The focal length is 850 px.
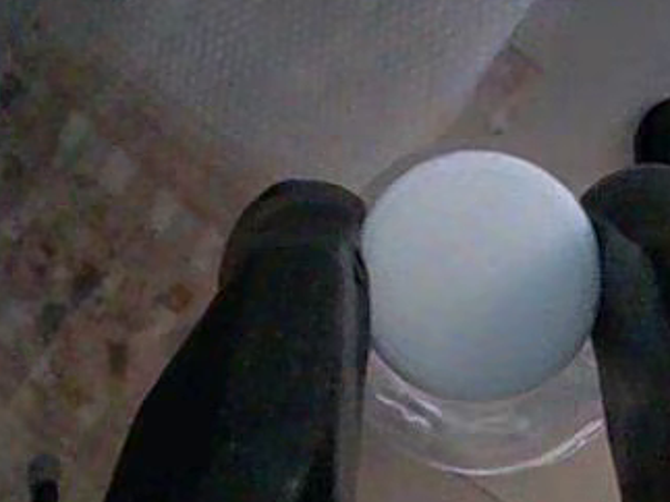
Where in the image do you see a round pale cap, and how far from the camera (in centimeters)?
(478, 276), 9.0 centimeters

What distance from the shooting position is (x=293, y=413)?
63 mm

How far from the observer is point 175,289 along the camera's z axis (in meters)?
0.705

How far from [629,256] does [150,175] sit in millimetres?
646

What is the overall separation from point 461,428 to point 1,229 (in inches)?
28.22

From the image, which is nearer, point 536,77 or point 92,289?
point 536,77

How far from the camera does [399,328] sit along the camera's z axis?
0.298ft

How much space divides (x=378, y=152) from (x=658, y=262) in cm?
55.1

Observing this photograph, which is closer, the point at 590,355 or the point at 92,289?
the point at 590,355

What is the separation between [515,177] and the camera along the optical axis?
3.56 inches

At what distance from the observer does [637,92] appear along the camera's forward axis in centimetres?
56.6

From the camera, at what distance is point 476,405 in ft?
0.340

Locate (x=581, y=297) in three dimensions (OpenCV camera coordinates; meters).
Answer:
(0.026, 0.005, 0.089)

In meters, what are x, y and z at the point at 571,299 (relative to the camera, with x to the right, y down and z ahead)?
(0.025, 0.005, 0.089)

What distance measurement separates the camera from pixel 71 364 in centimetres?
75.0

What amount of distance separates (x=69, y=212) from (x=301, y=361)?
2.304 feet

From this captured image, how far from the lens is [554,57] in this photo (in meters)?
0.578

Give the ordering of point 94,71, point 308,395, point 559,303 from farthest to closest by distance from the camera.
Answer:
1. point 94,71
2. point 559,303
3. point 308,395
